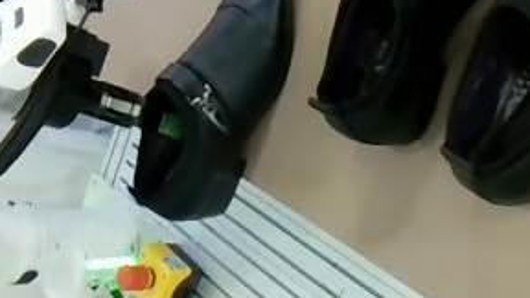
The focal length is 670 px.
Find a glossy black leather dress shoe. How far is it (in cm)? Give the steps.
Pixel: (210, 100)
Opposite edges: (172, 64), (270, 108)
Span in pixels = sqrt((270 - 172)^2 + (108 - 64)^2) = 107 px
Actual span: about 10.1 cm
Depth = focal length * actual span / span in pixels = 670 * 10.1 / 107 = 63.2 cm
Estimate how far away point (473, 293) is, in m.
0.484
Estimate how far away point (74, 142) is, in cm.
215.3
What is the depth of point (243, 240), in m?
0.856
